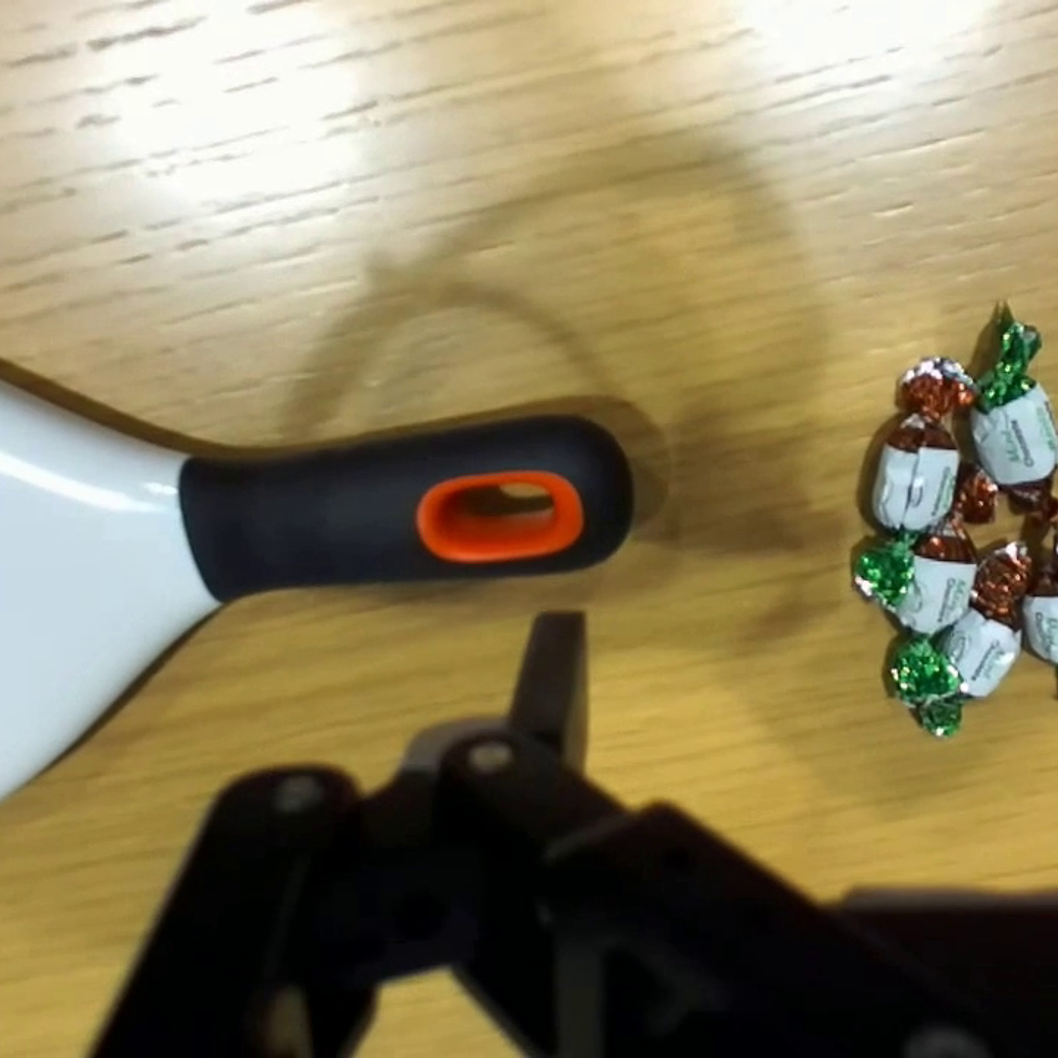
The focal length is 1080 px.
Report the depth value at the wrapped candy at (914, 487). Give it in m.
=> 0.270
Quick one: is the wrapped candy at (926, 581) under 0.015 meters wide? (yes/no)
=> No
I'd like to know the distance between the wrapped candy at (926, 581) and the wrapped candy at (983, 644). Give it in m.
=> 0.027
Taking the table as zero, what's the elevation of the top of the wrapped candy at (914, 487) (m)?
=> 0.016
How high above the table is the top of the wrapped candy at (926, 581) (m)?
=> 0.016
